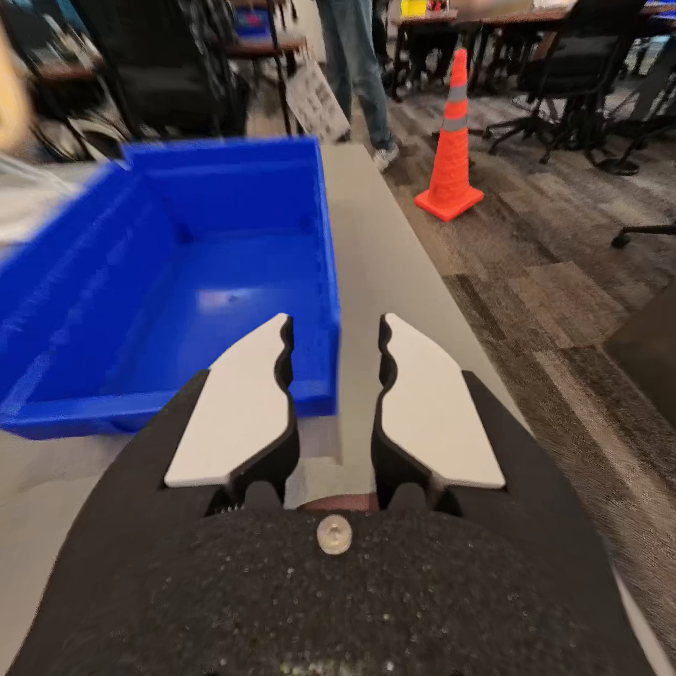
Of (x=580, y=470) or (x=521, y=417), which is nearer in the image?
(x=521, y=417)

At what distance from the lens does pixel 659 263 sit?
1.40m

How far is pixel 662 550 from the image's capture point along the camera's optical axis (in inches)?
27.93

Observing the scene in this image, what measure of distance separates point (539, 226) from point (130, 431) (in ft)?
6.85

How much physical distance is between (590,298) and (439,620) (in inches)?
65.92

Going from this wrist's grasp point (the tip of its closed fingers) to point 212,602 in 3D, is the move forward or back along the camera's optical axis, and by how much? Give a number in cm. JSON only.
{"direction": "back", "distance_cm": 10.2}

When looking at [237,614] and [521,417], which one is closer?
[237,614]

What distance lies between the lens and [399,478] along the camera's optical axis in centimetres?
7.2

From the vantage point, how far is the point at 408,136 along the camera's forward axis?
2.66 m

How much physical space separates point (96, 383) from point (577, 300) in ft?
5.39

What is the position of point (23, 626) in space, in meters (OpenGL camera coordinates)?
(-0.166, -0.152, -0.150)

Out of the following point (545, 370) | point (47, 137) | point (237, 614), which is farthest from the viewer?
point (47, 137)

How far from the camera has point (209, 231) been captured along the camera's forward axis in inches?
15.02

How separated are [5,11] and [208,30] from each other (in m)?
1.82

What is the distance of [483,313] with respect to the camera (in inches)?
48.67

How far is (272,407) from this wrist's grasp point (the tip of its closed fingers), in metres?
0.07

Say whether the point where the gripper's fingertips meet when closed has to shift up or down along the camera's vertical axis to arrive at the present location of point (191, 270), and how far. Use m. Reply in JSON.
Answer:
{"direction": "up", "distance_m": 0.071}

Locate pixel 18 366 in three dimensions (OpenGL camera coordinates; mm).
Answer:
(-200, -18, -177)

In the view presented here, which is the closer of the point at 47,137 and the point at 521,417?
the point at 521,417

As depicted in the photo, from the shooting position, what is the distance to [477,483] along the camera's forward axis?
6.1 centimetres

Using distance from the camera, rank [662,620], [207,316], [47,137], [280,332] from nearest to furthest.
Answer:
[280,332] < [207,316] < [662,620] < [47,137]

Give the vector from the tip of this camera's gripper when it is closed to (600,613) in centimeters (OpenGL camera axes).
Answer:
(4.1, -5.2, 9.9)

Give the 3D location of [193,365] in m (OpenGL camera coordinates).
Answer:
(-0.127, -0.024, -0.251)

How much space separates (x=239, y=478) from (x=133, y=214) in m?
0.35

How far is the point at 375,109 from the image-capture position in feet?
6.38

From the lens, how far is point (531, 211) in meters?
1.76

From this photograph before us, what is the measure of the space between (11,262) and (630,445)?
1356mm
